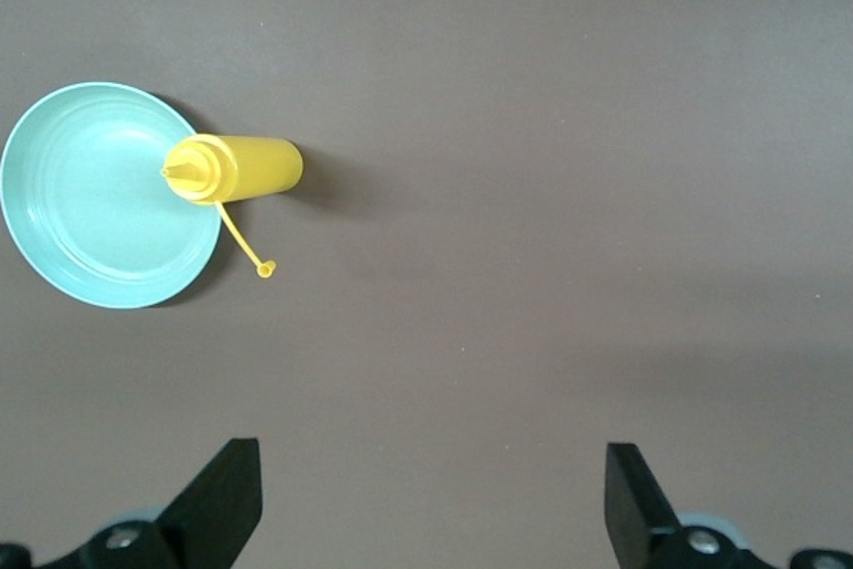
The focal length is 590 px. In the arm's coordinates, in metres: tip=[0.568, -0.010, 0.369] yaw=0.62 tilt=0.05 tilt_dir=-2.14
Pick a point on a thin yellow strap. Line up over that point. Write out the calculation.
Thin yellow strap: at (264, 267)
Where the gripper would land: (481, 251)
Error right in the picture ≈ -0.150 m
Error up in the picture ≈ 0.007 m (as if seen from straight overhead; perspective puts the point's pixel below the landing spot)
Picture right, in the arm's axes = (cos(yaw), sin(yaw)) = (cos(0.62), sin(0.62)) = (0.814, 0.581)
Picture up, in the arm's axes = (-sin(yaw), cos(yaw)) = (-0.581, 0.814)
Move = error right × picture right + error up × picture up = -0.150 × (0.814, 0.581) + 0.007 × (-0.581, 0.814) = (-0.126, -0.081) m
Goal = tip + move = (0.568, -0.010) + (-0.126, -0.081) = (0.442, -0.091) m
Length of the move = √((-0.126)² + (-0.081)²) = 0.150 m
Lined up to begin with (within 0.02 m)? 0.150 ≥ 0.02, so no
